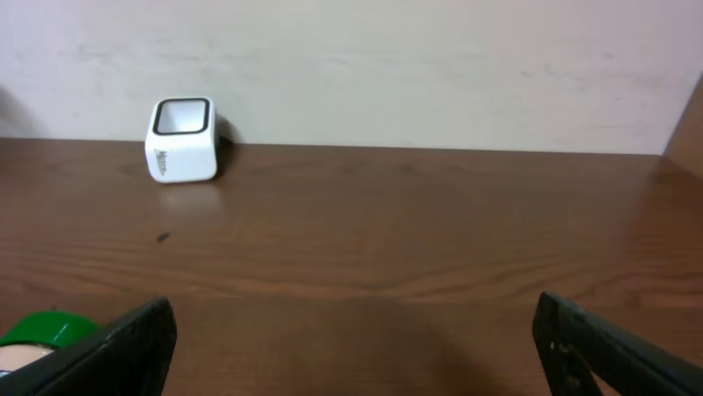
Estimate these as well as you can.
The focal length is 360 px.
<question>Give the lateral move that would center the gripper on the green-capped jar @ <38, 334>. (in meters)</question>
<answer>Just about 0.181 meters to the left.</answer>
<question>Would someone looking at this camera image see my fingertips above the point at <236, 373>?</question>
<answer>Yes.</answer>
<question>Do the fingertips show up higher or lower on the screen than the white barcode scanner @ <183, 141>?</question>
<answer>In the image, the fingertips appear lower than the white barcode scanner @ <183, 141>.</answer>
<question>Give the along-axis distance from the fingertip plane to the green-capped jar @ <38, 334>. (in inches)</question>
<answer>Approx. 3.2 inches.</answer>
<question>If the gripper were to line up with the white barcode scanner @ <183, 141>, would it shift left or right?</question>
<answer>Left, that's it.</answer>
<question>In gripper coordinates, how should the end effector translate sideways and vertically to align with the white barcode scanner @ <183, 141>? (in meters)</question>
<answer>Shift 0.219 meters to the left and 0.057 meters down.</answer>
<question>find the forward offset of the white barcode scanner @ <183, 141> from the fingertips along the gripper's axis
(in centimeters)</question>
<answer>It's 38.2 centimeters.</answer>
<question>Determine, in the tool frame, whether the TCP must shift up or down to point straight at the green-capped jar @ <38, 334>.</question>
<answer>For pointing at the green-capped jar @ <38, 334>, the required vertical shift in gripper coordinates is down.</answer>
